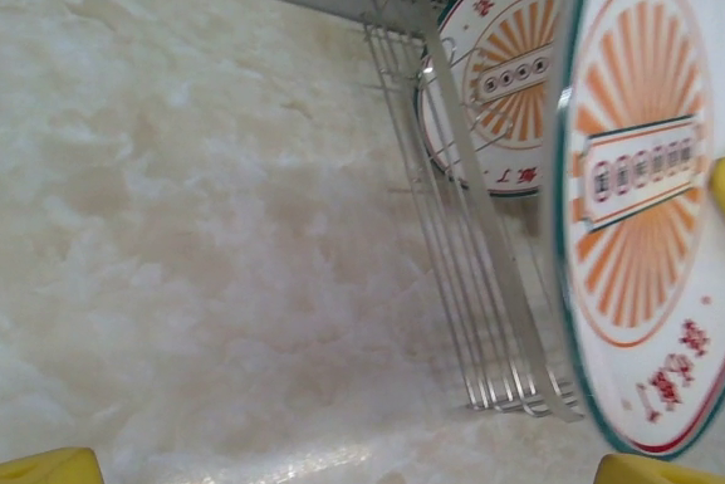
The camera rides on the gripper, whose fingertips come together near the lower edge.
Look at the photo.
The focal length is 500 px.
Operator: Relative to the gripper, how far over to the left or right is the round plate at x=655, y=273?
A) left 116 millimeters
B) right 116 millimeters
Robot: B) right 116 millimeters
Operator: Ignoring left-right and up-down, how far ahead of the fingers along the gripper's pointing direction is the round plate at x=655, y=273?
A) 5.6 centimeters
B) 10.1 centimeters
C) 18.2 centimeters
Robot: B) 10.1 centimeters
